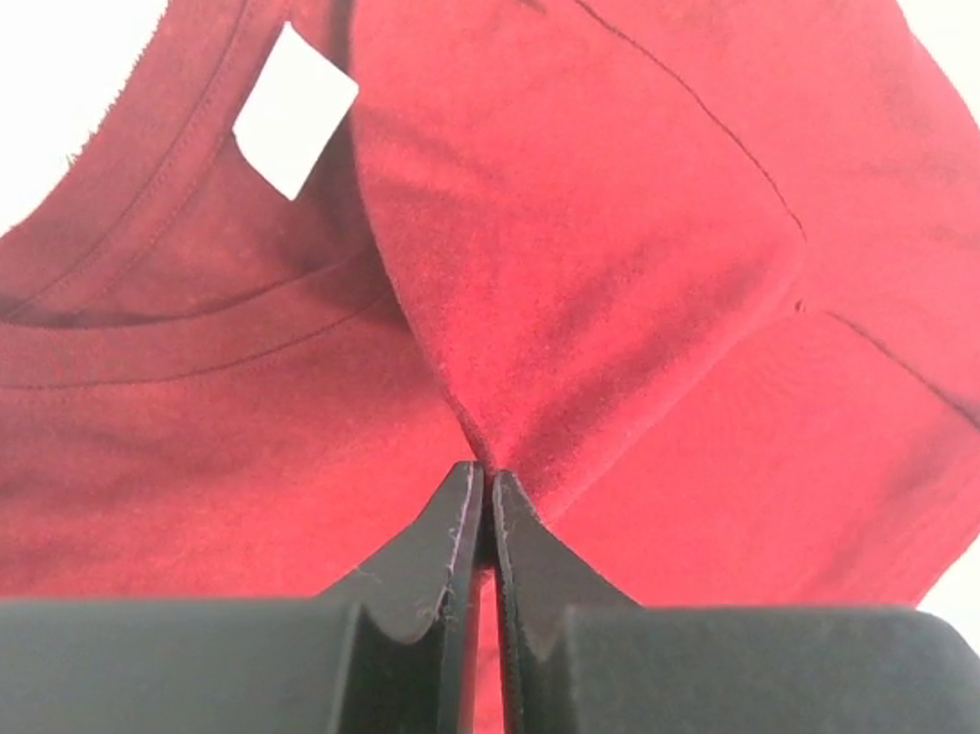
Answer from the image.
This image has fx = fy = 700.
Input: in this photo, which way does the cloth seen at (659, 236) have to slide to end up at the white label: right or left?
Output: left
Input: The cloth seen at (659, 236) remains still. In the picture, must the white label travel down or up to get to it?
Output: down
